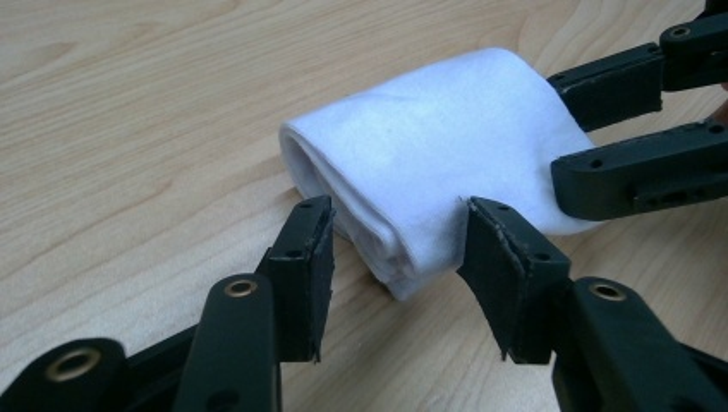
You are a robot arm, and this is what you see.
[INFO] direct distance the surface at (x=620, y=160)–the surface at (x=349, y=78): 12.6 centimetres
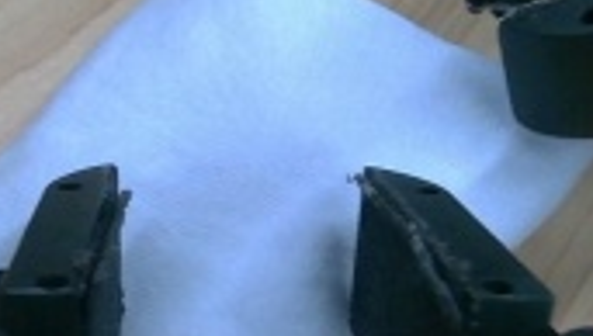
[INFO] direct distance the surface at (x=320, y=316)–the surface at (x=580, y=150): 6.8 centimetres
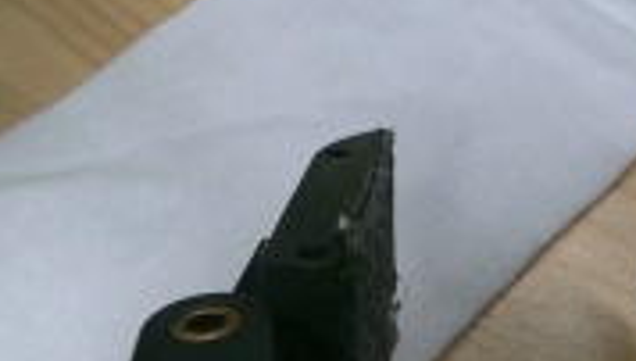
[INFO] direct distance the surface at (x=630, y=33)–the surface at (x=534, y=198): 4.0 centimetres
